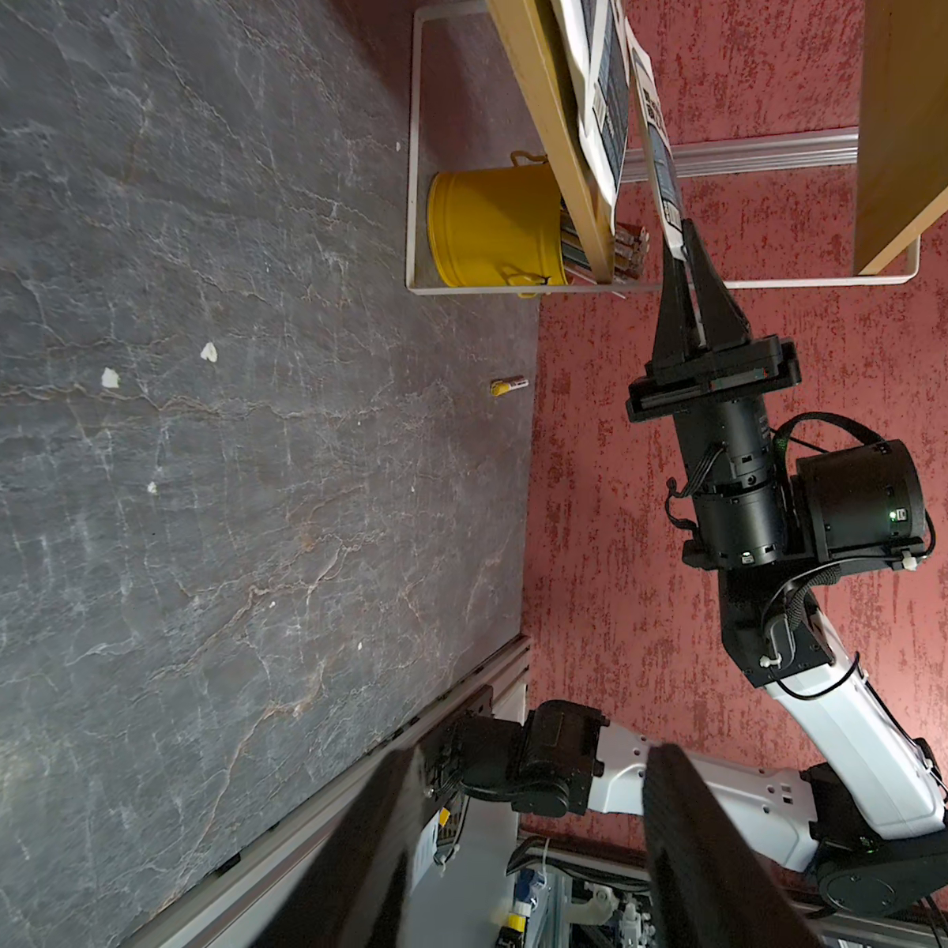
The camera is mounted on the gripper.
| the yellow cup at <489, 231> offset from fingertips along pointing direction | 16.4 in |
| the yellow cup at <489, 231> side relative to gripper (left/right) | left |
